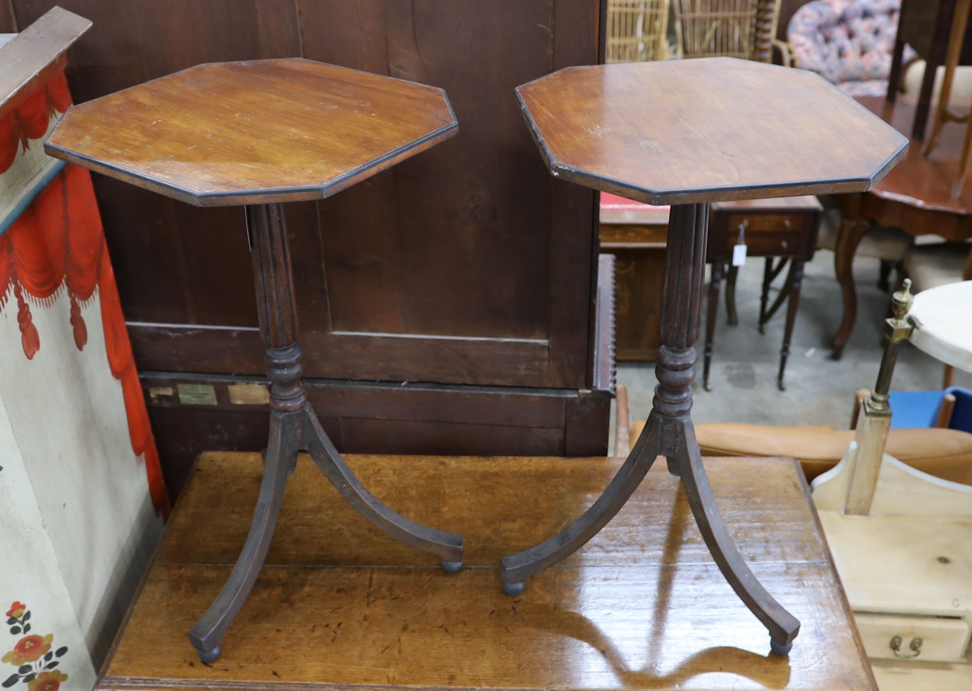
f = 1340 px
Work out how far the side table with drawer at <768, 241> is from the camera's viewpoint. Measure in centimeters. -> 318.9 centimeters
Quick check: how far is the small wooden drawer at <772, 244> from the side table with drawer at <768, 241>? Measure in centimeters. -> 1.2 centimeters
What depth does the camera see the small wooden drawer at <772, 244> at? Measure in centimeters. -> 319.2 centimeters
